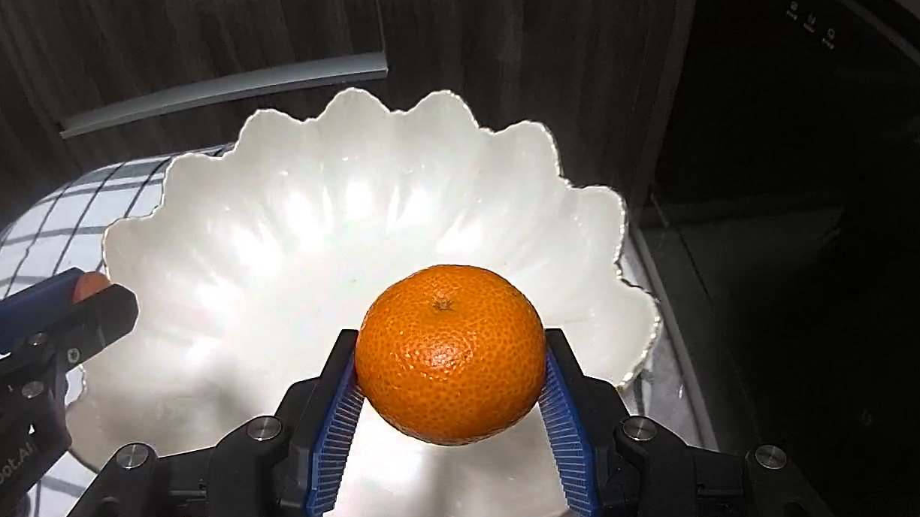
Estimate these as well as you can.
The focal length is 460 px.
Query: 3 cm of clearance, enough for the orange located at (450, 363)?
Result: nope
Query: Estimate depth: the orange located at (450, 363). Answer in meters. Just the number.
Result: 0.092
